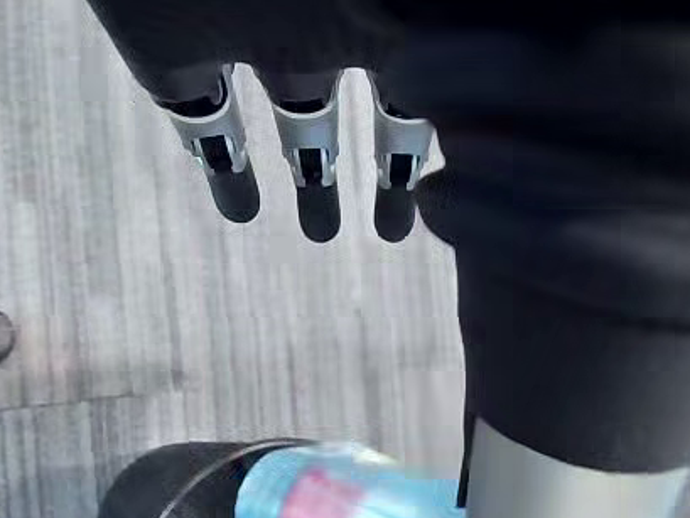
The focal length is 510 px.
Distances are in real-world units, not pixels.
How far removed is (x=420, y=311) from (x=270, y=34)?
70.8cm

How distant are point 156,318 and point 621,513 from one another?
592 millimetres

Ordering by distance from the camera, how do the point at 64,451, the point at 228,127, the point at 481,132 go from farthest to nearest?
1. the point at 64,451
2. the point at 228,127
3. the point at 481,132

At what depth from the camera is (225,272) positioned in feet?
2.097

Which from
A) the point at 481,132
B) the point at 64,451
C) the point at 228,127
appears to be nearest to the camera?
the point at 481,132

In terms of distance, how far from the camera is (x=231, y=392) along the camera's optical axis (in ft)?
2.040

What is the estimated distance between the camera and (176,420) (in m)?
0.591

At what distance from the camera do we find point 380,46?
67mm

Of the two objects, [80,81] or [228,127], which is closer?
[228,127]

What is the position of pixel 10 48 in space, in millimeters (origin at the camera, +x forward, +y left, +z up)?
(581, 325, 205)

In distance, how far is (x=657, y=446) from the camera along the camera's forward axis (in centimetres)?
5.4

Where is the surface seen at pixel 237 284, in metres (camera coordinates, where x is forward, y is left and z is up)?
(0.643, 0.128, -0.032)

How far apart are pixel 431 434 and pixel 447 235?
0.745 metres

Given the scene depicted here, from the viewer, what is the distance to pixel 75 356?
560 millimetres

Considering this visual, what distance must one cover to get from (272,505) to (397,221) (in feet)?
0.657

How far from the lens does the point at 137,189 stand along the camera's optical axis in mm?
612

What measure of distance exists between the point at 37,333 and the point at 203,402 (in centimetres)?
17.4

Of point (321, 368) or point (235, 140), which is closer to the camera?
point (235, 140)

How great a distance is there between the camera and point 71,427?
0.548m

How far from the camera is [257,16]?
76mm

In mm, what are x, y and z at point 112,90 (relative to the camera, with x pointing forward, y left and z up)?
(618, 247, 180)

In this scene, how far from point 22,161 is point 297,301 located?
31.3 cm

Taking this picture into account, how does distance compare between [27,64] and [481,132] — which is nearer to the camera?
[481,132]
